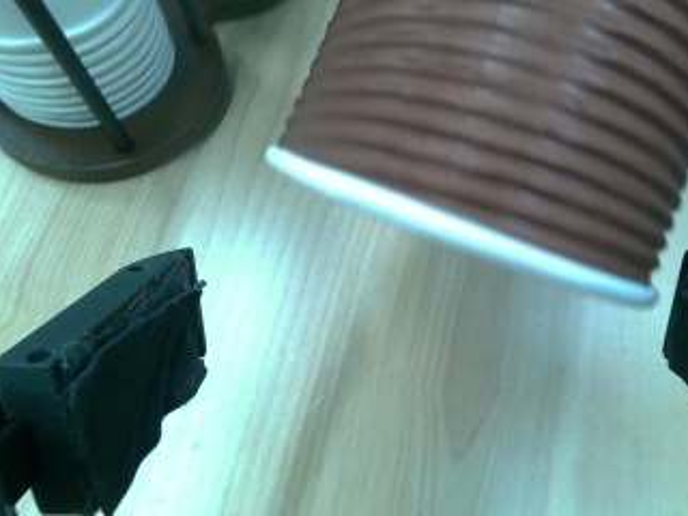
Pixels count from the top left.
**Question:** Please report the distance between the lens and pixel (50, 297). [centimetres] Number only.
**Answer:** 19.2

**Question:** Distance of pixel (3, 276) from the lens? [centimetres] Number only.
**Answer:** 19.4

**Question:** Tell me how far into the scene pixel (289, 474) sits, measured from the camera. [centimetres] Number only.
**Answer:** 17.1

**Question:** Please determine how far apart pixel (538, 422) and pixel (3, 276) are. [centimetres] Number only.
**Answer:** 21.9

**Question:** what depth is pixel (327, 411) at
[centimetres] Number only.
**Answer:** 17.9

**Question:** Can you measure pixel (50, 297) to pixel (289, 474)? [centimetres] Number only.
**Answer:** 11.5

